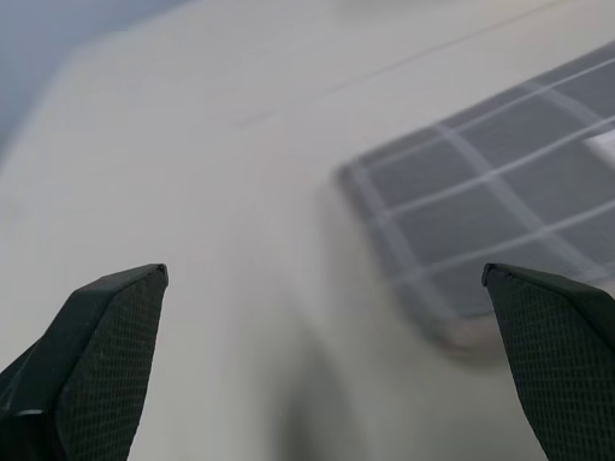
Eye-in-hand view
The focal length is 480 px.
**Question:** Which is farther from the spot the photo was taken from, the surface at 584,406 or the surface at 417,53?
**Answer:** The surface at 417,53.

**Question:** Which is farther from the spot the photo was taken from, the surface at 261,436 or the surface at 427,202?
**Answer:** The surface at 427,202.

**Question:** Which is farther from the spot the photo was taken from, the surface at 528,112 or the surface at 484,37?
**Answer:** The surface at 484,37.

**Question:** Does the surface at 500,213 sit beyond the 0.23m mark from the camera? Answer yes or no.
**Answer:** No.

**Question:** Could you work out the distance between the surface at 261,436 and the surface at 417,53?
**Answer:** Approx. 0.252m.

